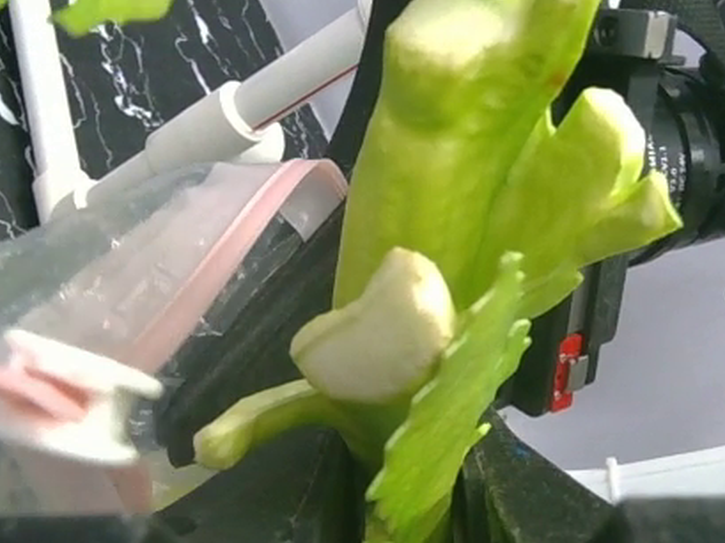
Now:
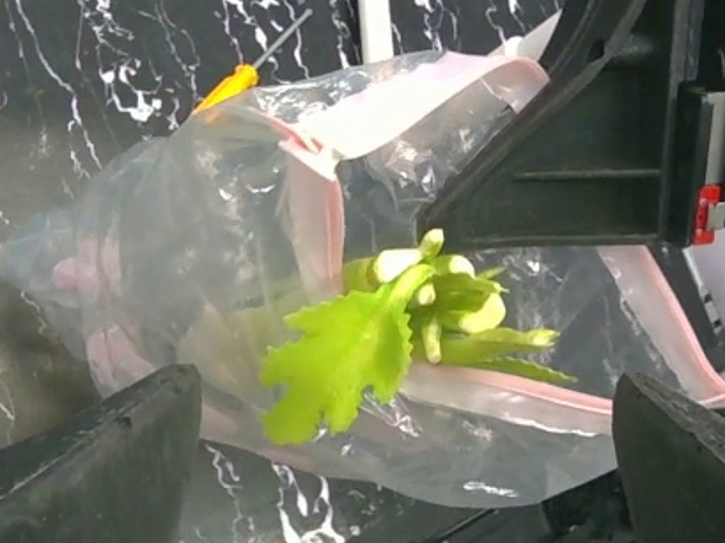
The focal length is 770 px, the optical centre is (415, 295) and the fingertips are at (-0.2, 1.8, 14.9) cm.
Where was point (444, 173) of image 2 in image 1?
[195, 337]
